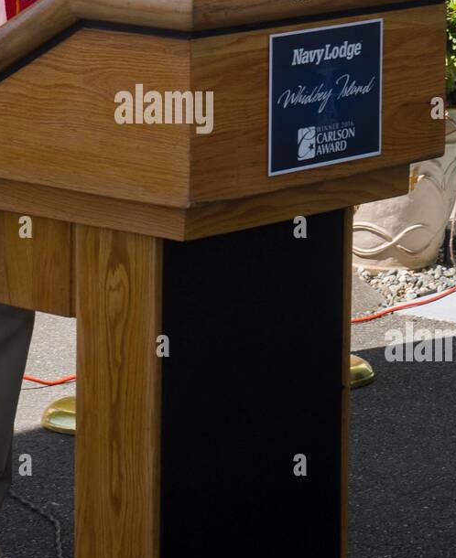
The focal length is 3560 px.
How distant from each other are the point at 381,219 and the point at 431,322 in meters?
0.96

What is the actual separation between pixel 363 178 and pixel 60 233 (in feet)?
2.00

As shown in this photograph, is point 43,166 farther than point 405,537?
No

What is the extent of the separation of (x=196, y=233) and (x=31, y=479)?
11.6 feet

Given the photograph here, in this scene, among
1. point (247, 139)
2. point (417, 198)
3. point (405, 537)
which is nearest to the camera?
point (247, 139)

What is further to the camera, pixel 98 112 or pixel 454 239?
pixel 454 239

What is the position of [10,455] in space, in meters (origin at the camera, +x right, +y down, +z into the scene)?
(-0.50, 0.40, 8.16)

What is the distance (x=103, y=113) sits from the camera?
20.3ft

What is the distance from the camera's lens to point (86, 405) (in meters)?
6.61

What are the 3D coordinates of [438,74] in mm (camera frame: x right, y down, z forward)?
(410, -399, 6956)

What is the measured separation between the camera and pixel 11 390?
807 centimetres

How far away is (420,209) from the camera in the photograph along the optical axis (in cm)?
1324

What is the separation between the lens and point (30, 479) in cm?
961

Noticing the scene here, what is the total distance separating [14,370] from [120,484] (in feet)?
5.10

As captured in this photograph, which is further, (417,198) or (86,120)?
(417,198)

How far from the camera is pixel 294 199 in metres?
6.59

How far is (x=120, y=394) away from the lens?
256 inches

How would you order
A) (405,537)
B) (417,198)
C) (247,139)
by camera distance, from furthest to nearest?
(417,198), (405,537), (247,139)

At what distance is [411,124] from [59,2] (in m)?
0.91

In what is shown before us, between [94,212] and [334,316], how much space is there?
2.69 feet

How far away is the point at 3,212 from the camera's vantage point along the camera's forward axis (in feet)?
22.6

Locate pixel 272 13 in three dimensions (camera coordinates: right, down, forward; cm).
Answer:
(8, -46, 617)

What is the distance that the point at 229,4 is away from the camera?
5.99m
